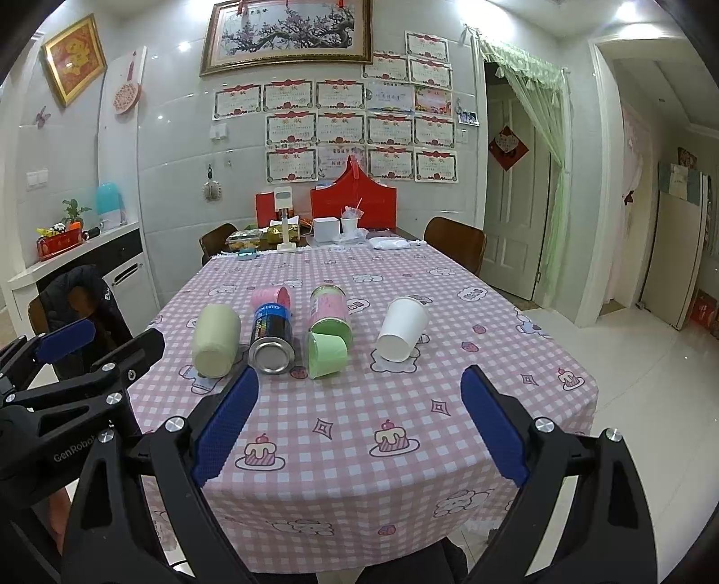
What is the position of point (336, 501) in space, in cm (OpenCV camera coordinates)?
(-2.1, 20.2, 21.2)

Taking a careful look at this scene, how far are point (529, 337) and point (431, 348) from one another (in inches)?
7.89

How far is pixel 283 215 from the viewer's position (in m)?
0.953

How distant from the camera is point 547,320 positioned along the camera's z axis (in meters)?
1.871

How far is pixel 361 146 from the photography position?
1.349 metres

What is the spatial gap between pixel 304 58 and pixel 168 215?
3.781ft

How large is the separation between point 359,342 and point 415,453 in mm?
225

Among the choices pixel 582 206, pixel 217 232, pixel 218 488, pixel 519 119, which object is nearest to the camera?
pixel 218 488

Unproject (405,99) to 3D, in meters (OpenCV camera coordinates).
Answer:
(0.258, -1.080, 1.268)

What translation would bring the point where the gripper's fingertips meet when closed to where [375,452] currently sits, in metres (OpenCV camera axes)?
(0.016, 0.131, 0.126)

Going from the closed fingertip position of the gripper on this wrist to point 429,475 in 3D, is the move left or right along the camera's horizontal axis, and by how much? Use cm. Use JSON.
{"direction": "right", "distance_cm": 6.9}

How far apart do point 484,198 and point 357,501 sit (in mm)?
1778

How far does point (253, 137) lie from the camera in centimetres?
122.2

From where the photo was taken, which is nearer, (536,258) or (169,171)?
(169,171)

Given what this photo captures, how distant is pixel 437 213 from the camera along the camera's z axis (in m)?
1.573

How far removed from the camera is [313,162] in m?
1.341

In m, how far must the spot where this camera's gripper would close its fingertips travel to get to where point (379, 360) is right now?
0.285

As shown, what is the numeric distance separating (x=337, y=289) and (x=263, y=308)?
136 millimetres

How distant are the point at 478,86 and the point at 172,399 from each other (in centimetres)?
201.7

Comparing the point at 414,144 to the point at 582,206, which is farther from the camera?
the point at 582,206

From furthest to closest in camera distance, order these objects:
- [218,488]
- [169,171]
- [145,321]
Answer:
[145,321] → [169,171] → [218,488]

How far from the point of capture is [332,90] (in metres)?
1.193

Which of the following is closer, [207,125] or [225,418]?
[225,418]

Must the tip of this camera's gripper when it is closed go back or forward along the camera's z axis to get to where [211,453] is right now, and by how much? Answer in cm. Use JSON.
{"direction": "back", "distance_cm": 6.0}

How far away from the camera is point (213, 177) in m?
1.260

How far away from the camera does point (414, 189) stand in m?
1.492

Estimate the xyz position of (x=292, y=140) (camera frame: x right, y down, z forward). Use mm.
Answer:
(-350, -794, 1272)
